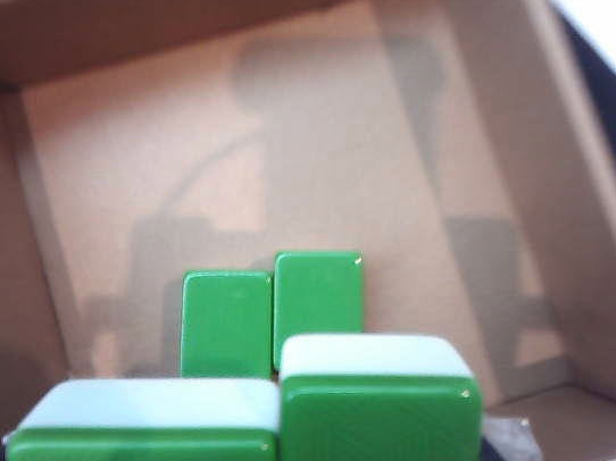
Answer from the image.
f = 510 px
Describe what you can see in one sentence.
Two green tiles lie in an open brown cardboard box, with two larger-looking green and white blocks close to the camera at the bottom of the view.
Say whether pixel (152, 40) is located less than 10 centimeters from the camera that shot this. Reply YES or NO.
NO
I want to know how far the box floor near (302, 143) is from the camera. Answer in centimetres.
Measured from the camera, the box floor near (302, 143) is 21.5 centimeters away.
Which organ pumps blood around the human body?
The heart
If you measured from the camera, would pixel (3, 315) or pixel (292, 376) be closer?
Of pixel (3, 315) and pixel (292, 376), the camera is closer to pixel (292, 376).
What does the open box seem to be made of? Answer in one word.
Cardboard
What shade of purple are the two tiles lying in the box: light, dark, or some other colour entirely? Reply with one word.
Green
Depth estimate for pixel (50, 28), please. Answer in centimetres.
In camera coordinates, pixel (50, 28) has a depth of 18.1 centimeters.
